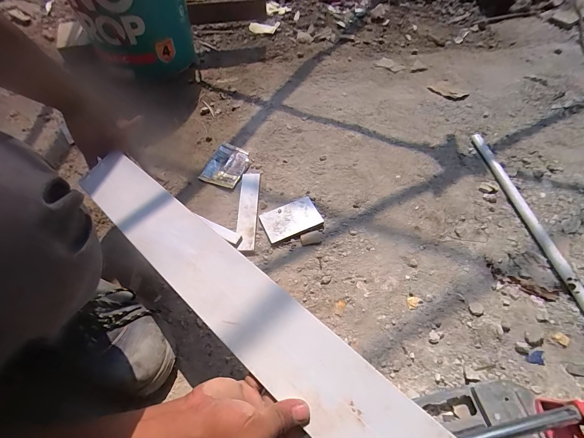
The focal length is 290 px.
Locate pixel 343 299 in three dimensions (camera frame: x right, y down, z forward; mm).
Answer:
(86, 135, 477)

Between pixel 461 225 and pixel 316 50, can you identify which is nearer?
pixel 461 225

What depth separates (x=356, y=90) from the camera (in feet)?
2.689

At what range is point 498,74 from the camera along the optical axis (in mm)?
818

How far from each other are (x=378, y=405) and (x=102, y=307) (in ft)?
1.279

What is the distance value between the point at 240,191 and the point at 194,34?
2.807 ft

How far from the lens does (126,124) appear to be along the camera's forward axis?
474 millimetres

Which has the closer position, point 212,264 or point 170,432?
point 170,432

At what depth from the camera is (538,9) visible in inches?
40.82

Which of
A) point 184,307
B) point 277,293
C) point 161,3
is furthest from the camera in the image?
point 161,3

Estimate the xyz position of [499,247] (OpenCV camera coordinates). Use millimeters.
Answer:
(385, 53, 529)

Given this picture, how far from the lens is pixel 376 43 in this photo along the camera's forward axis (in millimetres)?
1025

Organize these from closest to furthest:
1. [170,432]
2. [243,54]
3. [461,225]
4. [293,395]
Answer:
1. [170,432]
2. [293,395]
3. [461,225]
4. [243,54]

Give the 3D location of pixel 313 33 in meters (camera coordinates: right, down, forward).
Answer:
(0.083, -0.703, 1.079)

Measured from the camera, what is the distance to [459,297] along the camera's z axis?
0.475m

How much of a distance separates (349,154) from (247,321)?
1.586ft

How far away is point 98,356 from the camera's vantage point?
1.231 ft

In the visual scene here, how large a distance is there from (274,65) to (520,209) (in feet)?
2.598

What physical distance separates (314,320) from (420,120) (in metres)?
0.657

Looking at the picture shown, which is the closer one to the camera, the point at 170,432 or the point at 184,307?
the point at 170,432

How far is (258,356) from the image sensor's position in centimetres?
28.5

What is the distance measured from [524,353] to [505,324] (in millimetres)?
43

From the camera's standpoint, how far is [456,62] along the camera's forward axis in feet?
2.915
